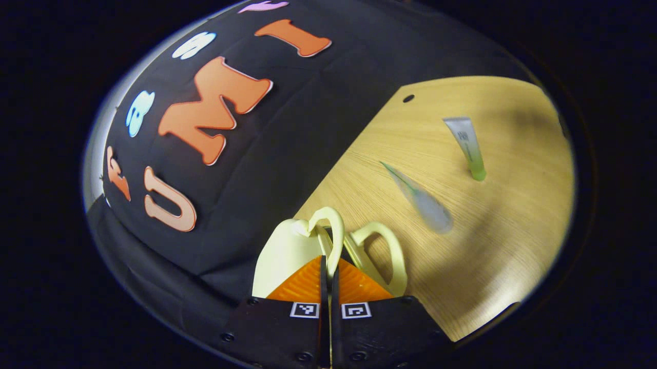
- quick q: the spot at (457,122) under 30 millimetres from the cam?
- No
